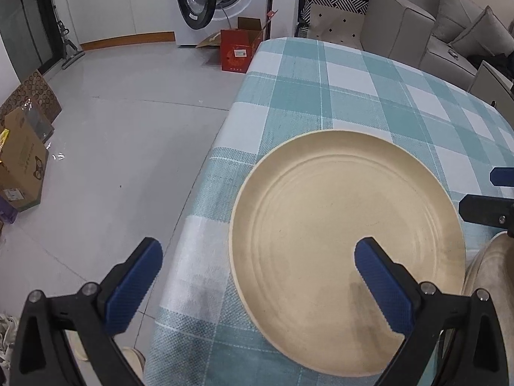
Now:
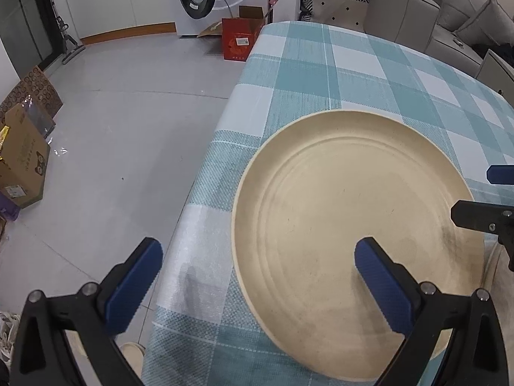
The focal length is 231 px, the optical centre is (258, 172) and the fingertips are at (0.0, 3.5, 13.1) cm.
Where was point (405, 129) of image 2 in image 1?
[393, 148]
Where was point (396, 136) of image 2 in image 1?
[384, 154]
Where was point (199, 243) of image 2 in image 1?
[199, 251]
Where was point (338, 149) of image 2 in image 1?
[329, 166]
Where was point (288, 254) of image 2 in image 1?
[281, 261]
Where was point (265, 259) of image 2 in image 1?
[260, 266]
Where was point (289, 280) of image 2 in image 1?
[283, 285]
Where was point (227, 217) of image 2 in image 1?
[225, 228]
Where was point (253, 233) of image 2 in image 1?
[248, 242]
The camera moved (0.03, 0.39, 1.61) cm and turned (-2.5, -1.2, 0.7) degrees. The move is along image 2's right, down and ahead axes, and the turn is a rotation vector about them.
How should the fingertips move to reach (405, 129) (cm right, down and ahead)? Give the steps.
Match in image 1: (393, 148)
Lens distortion: too large to triangulate
Depth ≈ 17.2 cm
Right of the camera ≈ 13.0 cm
Down from the camera ≈ -3.7 cm
Offset = (right, down, depth) - fingertips = (13.0, -3.7, 17.2) - (0.0, 3.5, 13.1) = (13.0, -7.2, 4.1) cm
Would the fingertips close on that exact spot? no
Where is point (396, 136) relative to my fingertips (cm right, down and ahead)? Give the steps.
Match in image 1: (384, 154)
Lens distortion: too large to triangulate
Depth ≈ 17.7 cm
Right of the camera ≈ 12.2 cm
Down from the camera ≈ -3.2 cm
Offset = (right, down, depth) - fingertips = (12.2, -3.2, 17.7) - (0.0, 3.5, 13.1) = (12.2, -6.7, 4.6) cm
Would the fingertips close on that exact spot? no
